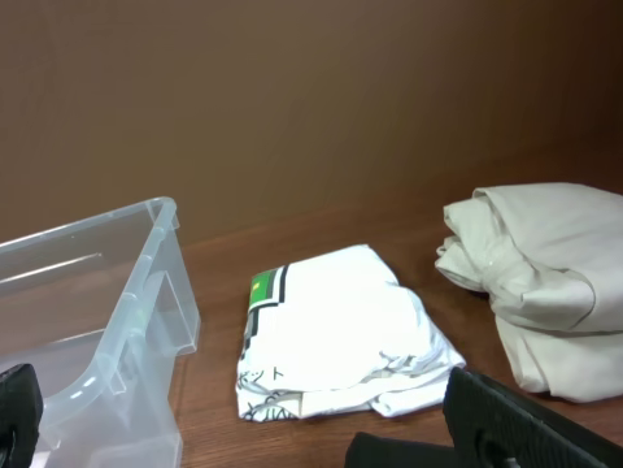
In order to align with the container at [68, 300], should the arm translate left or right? left
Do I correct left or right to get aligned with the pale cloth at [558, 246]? right
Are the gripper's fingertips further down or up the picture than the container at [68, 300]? down
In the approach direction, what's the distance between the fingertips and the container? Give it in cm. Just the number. 32.3
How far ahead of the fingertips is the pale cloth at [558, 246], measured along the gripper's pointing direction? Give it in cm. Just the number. 20.1
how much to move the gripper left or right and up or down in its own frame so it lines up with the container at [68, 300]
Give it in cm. 21.0 left, 19.4 down
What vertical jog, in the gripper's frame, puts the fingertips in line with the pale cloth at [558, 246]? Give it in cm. 6.4 down
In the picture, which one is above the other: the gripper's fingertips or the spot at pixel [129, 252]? the spot at pixel [129, 252]
